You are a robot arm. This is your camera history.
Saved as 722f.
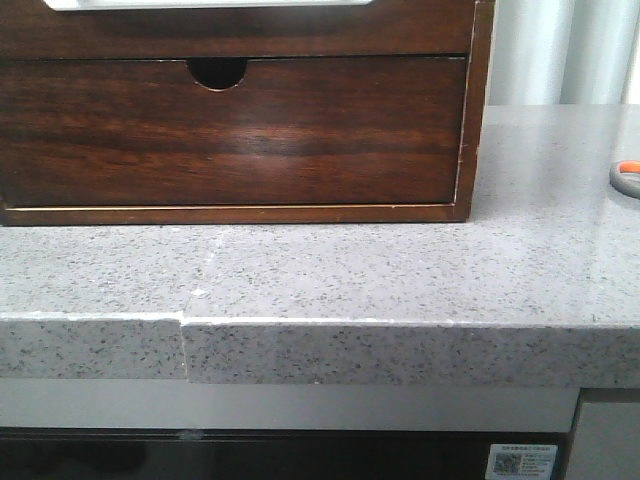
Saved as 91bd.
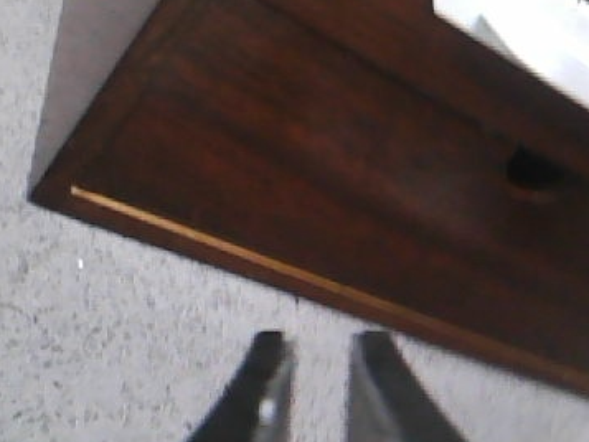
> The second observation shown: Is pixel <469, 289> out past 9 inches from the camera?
Yes
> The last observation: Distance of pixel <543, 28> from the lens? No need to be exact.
11 inches
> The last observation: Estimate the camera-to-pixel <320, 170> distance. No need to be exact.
13 inches
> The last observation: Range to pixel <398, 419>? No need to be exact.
4 inches
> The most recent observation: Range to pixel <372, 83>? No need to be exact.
12 inches
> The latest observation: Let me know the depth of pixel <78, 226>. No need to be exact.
13 inches
